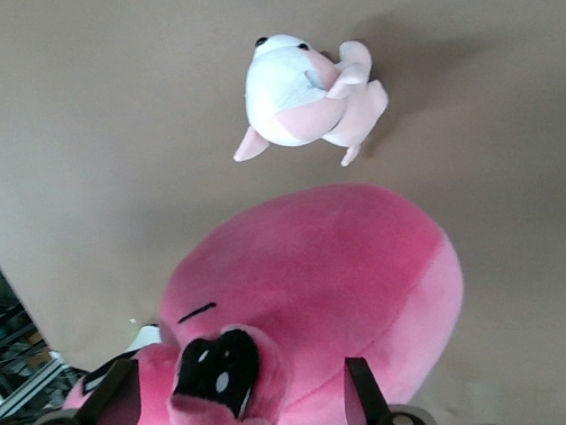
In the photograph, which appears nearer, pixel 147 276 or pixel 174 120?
pixel 174 120

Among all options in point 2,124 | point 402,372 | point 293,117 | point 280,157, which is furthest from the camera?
point 2,124

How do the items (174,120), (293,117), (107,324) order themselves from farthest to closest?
(107,324) > (174,120) > (293,117)

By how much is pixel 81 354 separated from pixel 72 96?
3.122 ft

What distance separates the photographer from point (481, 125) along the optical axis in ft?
1.646

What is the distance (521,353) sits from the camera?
61.9cm

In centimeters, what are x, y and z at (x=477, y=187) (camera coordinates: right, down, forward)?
(23.8, -3.1, 53.6)

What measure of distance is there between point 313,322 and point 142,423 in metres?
0.079

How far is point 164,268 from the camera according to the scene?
0.933m

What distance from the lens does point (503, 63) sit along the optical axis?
1.516ft

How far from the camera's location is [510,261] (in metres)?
0.563

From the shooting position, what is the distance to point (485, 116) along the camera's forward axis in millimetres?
495

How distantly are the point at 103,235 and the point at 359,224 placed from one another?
2.991 feet

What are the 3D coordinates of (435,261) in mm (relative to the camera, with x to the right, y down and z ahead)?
(66, 21, 192)

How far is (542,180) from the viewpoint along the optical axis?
49.8cm

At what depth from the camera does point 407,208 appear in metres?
0.207

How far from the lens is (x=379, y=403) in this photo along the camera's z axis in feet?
0.396

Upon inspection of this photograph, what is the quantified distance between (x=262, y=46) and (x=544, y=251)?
41.4 centimetres

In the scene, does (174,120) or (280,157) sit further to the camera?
(174,120)

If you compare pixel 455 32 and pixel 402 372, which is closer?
pixel 402 372

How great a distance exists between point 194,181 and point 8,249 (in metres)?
0.872

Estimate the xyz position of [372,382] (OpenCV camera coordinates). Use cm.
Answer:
(2.7, 5.1, 13.1)

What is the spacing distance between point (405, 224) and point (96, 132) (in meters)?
0.769
